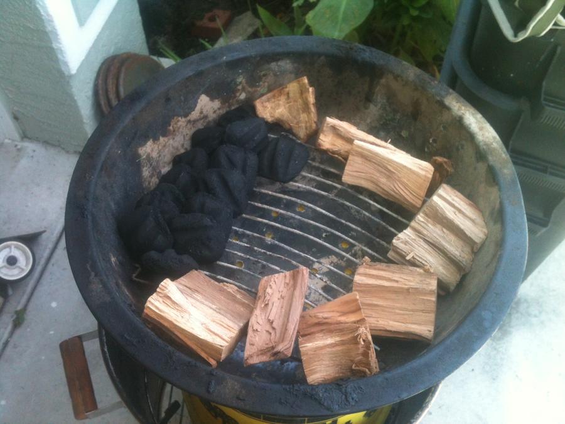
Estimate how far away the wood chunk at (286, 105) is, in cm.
60.3
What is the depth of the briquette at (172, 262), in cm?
50.1
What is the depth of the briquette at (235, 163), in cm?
55.8
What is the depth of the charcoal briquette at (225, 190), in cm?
54.3
